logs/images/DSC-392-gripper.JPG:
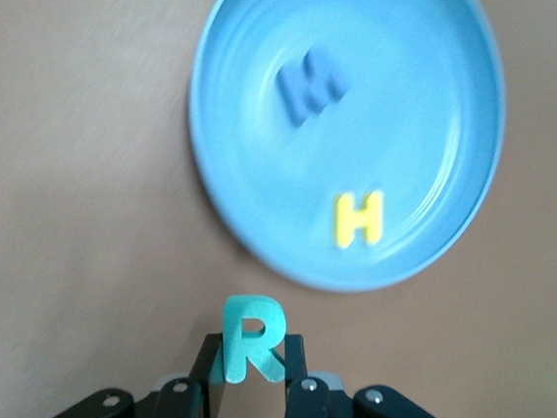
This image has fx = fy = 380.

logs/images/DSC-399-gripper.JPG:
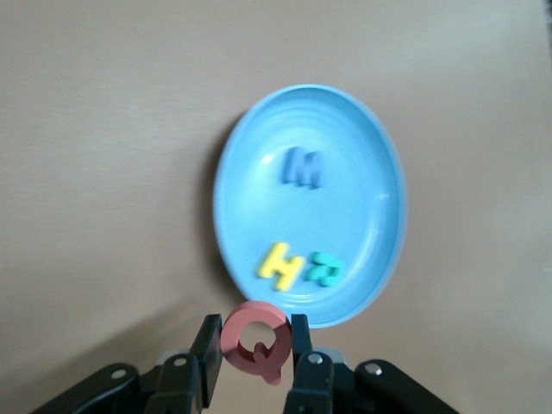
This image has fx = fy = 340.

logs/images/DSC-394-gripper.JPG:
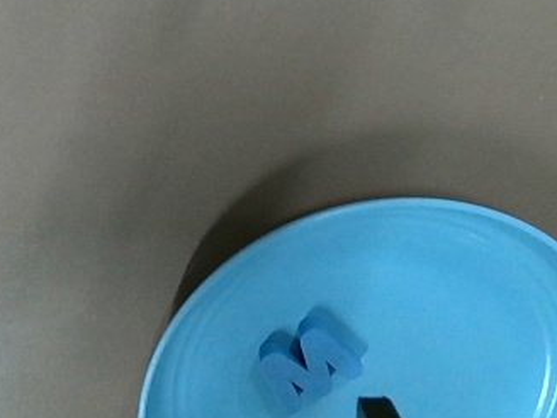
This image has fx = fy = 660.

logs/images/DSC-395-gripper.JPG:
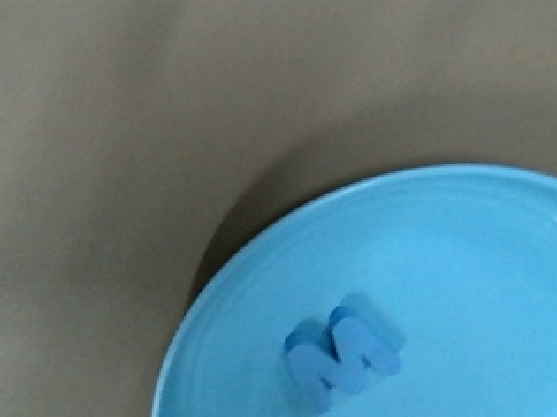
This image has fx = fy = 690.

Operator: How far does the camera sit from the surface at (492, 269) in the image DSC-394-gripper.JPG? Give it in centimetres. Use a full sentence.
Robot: In camera coordinates, the surface at (492, 269) in the image DSC-394-gripper.JPG has a depth of 27.6 cm.
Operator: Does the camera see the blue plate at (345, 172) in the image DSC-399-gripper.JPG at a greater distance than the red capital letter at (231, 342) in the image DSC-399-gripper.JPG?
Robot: Yes
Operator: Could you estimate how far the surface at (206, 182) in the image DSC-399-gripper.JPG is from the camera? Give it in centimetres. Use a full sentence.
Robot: The scene depth at the surface at (206, 182) in the image DSC-399-gripper.JPG is 24.4 cm.
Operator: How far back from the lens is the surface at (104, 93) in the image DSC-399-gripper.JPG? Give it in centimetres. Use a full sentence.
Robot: The range from the camera to the surface at (104, 93) in the image DSC-399-gripper.JPG is 20.8 cm.
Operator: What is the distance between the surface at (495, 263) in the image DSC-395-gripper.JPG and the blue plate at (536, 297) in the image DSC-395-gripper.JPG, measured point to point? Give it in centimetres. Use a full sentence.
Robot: The distance separating the surface at (495, 263) in the image DSC-395-gripper.JPG and the blue plate at (536, 297) in the image DSC-395-gripper.JPG is roughly 2.2 cm.
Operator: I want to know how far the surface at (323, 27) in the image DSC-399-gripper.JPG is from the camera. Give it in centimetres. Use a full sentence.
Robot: The camera sees the surface at (323, 27) in the image DSC-399-gripper.JPG at a depth of 31.1 cm.
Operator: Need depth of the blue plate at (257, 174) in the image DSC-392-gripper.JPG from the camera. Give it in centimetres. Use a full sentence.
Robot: In camera coordinates, the blue plate at (257, 174) in the image DSC-392-gripper.JPG has a depth of 21.5 cm.
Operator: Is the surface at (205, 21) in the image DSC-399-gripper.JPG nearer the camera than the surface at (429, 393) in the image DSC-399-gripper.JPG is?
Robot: No
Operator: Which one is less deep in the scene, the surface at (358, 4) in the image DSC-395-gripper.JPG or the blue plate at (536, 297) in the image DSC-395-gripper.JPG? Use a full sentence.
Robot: Between the surface at (358, 4) in the image DSC-395-gripper.JPG and the blue plate at (536, 297) in the image DSC-395-gripper.JPG, the one more in the foreground is the surface at (358, 4) in the image DSC-395-gripper.JPG.
